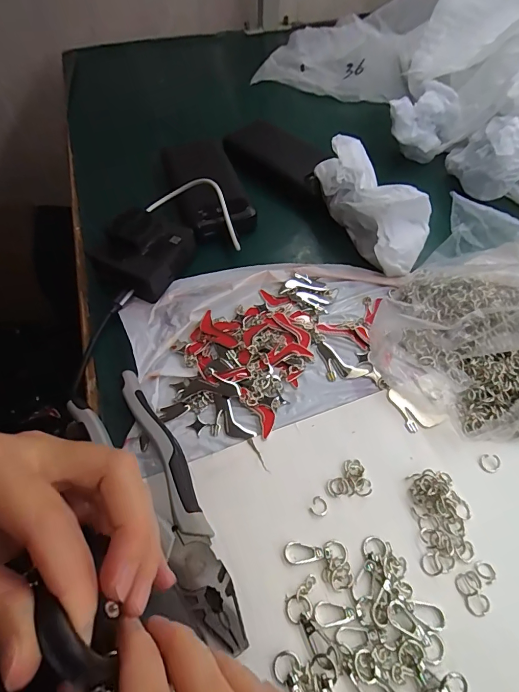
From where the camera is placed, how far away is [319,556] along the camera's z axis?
0.254m

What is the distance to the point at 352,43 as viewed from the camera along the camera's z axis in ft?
1.933

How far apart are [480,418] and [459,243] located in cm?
18.6

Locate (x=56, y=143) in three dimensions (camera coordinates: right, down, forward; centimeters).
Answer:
(-47.9, -47.6, 93.4)

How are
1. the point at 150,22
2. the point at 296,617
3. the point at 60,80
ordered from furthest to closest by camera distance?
the point at 150,22, the point at 60,80, the point at 296,617

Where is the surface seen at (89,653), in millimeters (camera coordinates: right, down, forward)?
(-56, 102, 131)

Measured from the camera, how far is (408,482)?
11.13 inches

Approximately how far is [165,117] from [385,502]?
851 millimetres

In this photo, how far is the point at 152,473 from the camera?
11.23 inches

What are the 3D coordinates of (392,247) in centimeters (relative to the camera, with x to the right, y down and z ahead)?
(12.1, -9.0, 36.2)

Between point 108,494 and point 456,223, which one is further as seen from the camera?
point 456,223

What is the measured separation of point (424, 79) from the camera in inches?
19.10

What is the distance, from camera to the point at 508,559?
10.14 inches

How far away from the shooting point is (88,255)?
1.248ft

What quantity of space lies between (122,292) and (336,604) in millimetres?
296

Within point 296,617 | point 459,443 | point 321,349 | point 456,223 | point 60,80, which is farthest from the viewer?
point 60,80

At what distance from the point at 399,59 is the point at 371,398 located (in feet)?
1.858

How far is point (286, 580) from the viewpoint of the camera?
0.249 metres

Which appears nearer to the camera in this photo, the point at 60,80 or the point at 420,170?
the point at 420,170

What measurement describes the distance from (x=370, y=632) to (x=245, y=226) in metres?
0.358

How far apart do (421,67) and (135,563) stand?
597 mm

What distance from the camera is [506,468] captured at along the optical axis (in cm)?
28.6

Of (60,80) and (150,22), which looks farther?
(150,22)
